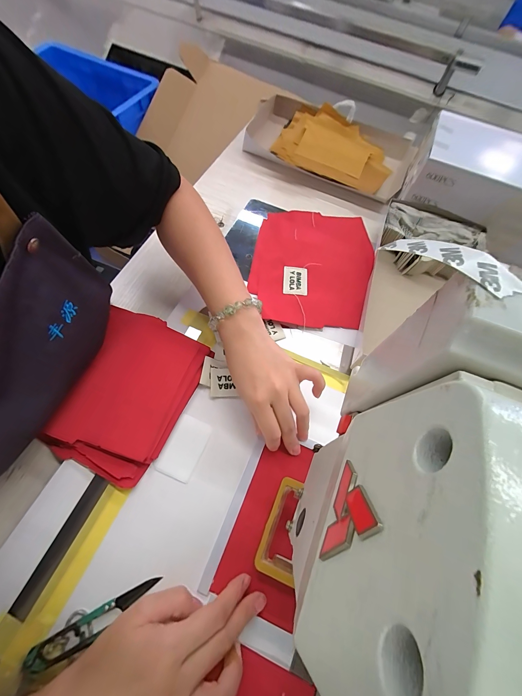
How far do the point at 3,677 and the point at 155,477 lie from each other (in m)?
0.172

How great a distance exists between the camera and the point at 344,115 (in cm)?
58.5

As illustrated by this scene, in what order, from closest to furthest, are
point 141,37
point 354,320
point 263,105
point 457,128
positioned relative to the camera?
point 354,320 → point 457,128 → point 263,105 → point 141,37

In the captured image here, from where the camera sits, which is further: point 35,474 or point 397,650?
point 35,474

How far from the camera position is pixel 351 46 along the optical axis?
0.801 metres

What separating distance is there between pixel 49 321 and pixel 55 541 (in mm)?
209

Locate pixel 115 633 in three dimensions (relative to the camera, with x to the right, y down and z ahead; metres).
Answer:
(-0.111, 0.218, 0.207)

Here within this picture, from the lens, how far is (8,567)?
251 mm

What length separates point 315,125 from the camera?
1.801 ft

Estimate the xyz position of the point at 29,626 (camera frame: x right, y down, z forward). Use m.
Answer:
(-0.197, 0.236, 0.229)

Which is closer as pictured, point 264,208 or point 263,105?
point 264,208

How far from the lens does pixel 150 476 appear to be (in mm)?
283

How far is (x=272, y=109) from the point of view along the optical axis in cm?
59.9

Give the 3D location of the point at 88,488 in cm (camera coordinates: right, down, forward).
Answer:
(-17.6, 14.3, 27.6)

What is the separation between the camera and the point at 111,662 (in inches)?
7.73

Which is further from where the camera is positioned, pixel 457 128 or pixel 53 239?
pixel 457 128

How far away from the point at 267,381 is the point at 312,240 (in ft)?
0.911

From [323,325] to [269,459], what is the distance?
0.619 ft

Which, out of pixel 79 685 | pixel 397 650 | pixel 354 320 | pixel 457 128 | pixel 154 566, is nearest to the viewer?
pixel 397 650

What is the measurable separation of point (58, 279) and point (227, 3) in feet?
3.689

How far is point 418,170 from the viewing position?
1.442ft

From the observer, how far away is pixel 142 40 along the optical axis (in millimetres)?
829

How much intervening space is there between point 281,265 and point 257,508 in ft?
1.053
